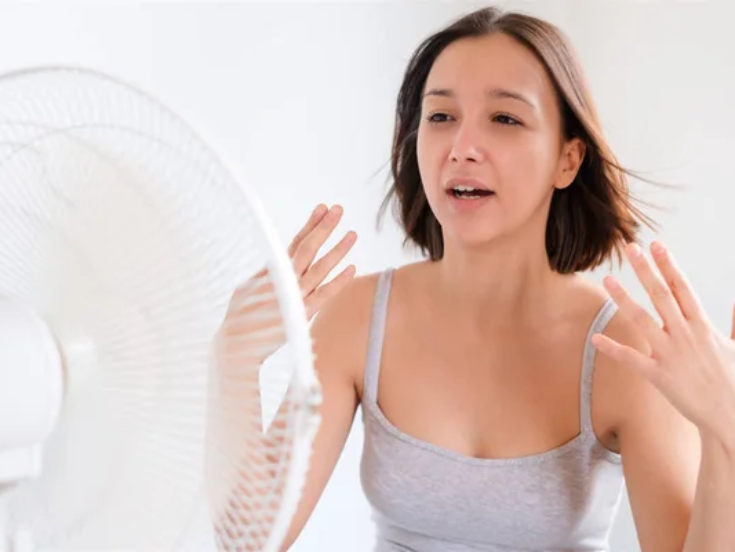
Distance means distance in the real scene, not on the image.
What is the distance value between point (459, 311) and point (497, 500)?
23 centimetres

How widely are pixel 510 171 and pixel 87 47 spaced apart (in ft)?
2.15

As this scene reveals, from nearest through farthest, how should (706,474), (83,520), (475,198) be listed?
(83,520), (706,474), (475,198)

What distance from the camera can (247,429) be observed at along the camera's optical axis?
0.55 meters

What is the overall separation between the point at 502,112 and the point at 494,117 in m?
0.01

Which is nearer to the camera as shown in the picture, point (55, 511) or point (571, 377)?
point (55, 511)

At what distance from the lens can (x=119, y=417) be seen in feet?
1.89

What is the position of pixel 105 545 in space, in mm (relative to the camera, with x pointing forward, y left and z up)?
(592, 151, -156)

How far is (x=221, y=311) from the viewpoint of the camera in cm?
55

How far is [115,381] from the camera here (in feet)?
1.90

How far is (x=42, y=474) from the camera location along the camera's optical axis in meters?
0.62

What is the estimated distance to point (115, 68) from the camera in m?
1.45

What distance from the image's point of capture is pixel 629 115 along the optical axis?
2.04m

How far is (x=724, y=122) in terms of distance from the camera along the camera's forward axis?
76.8 inches

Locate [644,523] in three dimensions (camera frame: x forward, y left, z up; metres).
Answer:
(1.05, -0.28, -0.25)

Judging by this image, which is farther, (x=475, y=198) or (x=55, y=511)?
(x=475, y=198)

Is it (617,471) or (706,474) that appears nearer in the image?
(706,474)

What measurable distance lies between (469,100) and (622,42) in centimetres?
107

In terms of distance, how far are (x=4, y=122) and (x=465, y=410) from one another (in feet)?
2.25

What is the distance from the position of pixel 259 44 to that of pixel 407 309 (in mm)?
675

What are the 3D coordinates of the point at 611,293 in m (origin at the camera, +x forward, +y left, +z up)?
(0.81, -0.19, -0.01)

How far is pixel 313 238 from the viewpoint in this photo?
0.95 metres

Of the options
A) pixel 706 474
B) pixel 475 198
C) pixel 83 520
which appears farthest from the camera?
pixel 475 198
